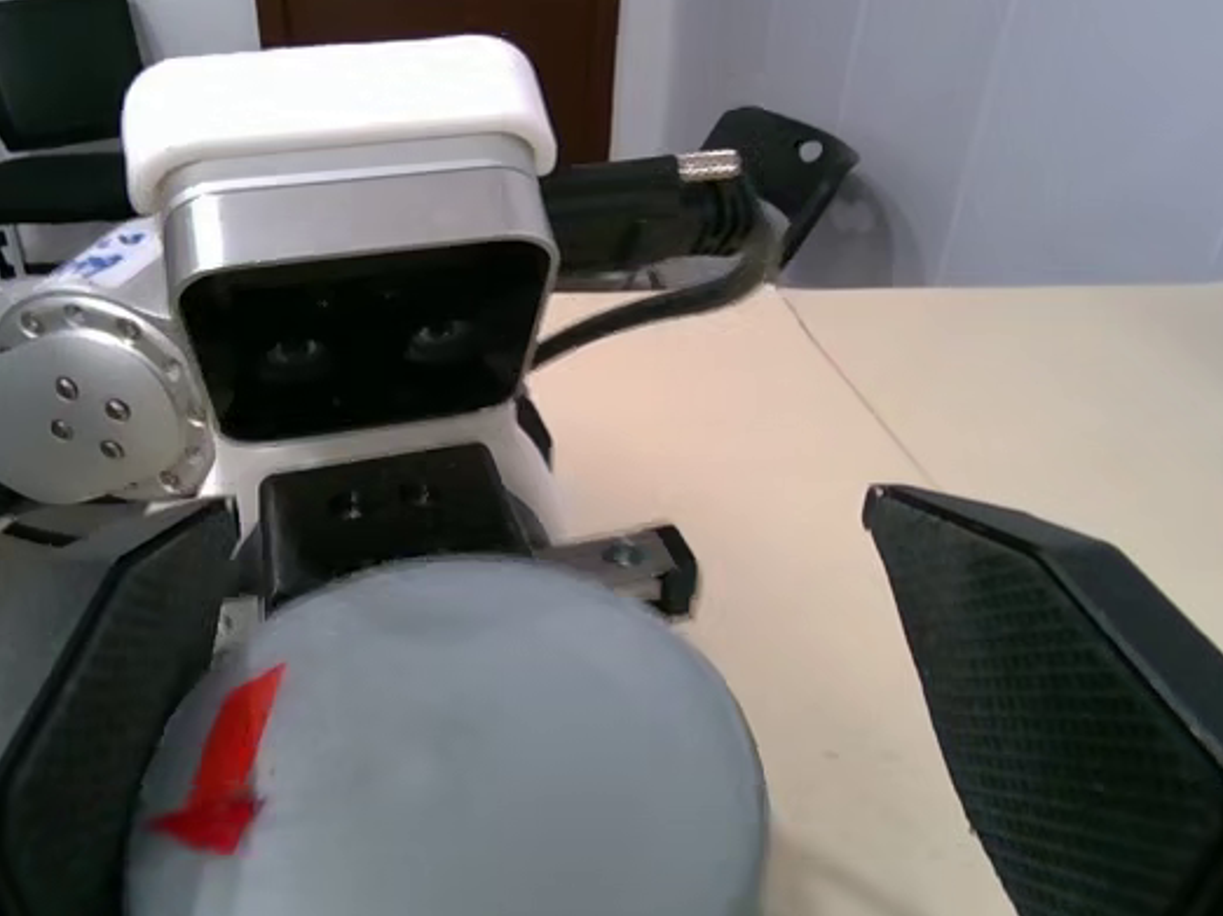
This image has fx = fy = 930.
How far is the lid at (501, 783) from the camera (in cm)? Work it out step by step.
True span ≈ 5.0 cm
Endpoints: (144, 783), (764, 783)
Span in the image = 764 - 144 = 620 px
Depth = focal length · true span / span in the image = 930 · 5.0 / 620 = 7.5 cm
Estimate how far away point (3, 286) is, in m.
0.217
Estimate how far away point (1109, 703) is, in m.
0.064
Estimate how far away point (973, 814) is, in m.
0.082
